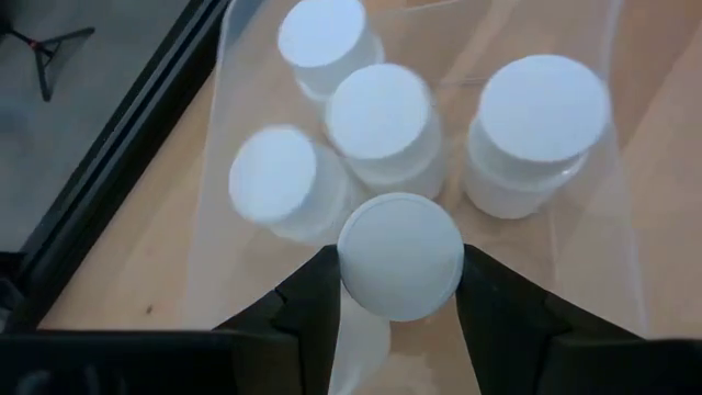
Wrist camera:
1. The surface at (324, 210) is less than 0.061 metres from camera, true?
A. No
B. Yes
A
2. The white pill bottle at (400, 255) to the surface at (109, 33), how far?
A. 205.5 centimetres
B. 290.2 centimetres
A
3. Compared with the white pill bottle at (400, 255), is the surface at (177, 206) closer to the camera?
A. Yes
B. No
B
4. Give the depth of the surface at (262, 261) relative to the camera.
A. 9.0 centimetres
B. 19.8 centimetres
B
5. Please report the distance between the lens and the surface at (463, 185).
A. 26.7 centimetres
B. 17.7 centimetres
B
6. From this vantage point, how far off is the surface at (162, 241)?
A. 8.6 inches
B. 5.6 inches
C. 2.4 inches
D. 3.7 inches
A
